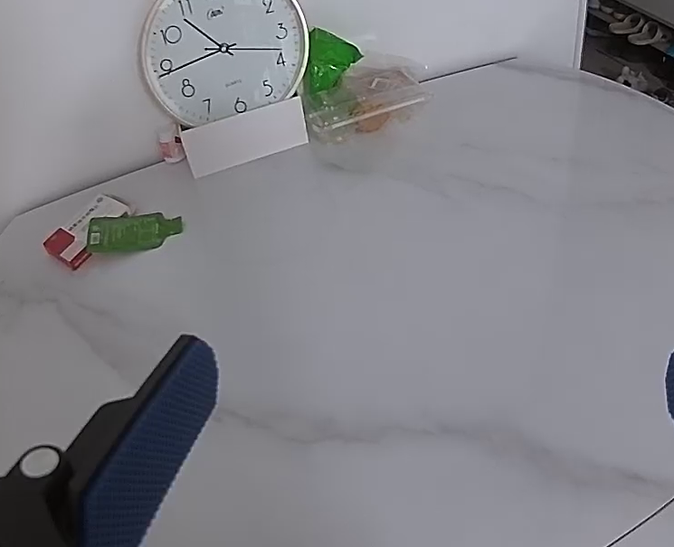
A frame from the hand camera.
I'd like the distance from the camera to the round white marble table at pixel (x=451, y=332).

58.2 centimeters.

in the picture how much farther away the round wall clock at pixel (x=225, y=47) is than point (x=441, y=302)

15.4 centimeters.

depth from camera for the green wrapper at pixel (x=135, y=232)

74.3 centimeters.

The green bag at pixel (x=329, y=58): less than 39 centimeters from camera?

No.

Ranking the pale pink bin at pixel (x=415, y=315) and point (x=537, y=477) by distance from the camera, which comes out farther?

No pale pink bin in view, so I can't say.

